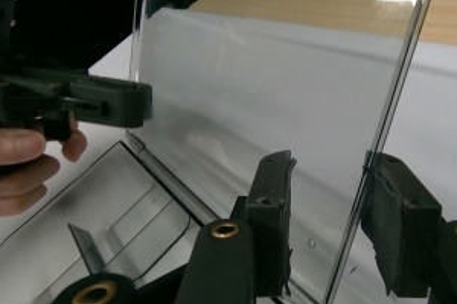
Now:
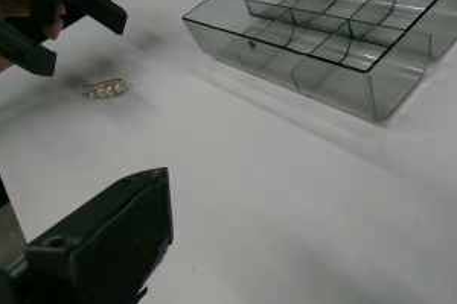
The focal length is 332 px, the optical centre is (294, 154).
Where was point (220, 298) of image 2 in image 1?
out of view
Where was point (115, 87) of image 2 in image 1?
out of view
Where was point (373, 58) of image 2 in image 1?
out of view
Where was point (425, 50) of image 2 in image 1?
out of view
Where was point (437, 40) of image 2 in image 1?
out of view
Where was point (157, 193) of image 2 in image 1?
on the gripper
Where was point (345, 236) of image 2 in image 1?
out of view
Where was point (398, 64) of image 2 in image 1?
out of view
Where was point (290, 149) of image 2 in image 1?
out of view
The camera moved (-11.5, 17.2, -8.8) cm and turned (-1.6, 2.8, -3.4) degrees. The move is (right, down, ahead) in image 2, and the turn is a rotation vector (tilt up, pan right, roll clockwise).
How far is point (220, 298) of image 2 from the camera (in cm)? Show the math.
In image 1: out of view, so can't triangulate
Depth by eye ~ 16.4 cm
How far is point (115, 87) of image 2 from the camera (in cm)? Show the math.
In image 1: out of view, so can't triangulate
Depth by eye ~ 31.1 cm
